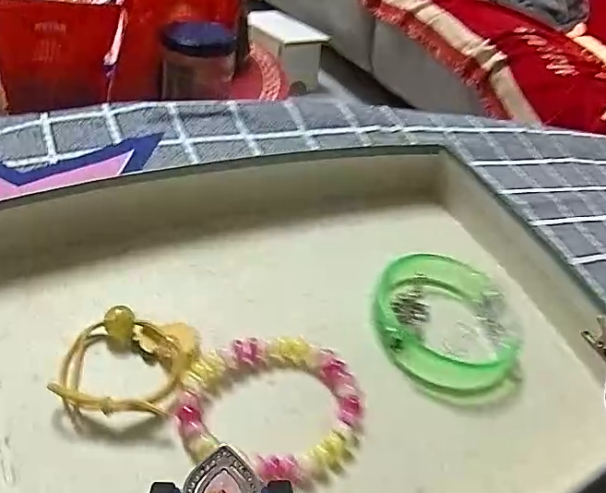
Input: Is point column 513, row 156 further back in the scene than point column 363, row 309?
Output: Yes
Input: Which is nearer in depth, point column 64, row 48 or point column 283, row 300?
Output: Point column 283, row 300
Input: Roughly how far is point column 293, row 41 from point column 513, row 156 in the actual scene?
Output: 132.2 cm
